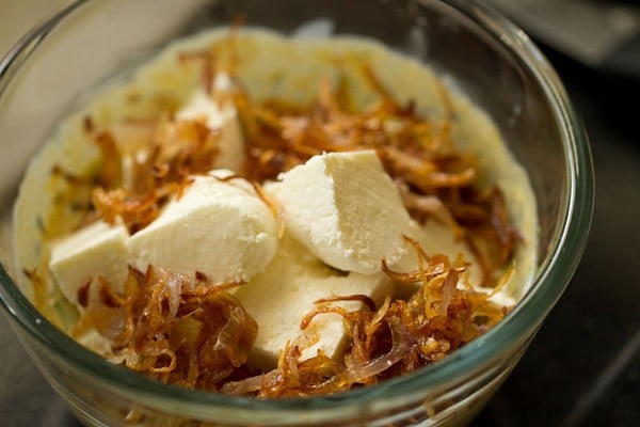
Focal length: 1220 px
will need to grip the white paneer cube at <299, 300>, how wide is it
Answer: 3.1 centimeters
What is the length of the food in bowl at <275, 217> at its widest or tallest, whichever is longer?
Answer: Estimated 12.5 centimeters.
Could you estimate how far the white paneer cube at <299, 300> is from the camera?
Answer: Its depth is about 27.9 centimeters.
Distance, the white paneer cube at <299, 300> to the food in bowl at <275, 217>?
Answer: That's roughly 2.0 centimeters.
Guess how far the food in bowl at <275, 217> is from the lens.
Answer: Approximately 28.4 centimeters.
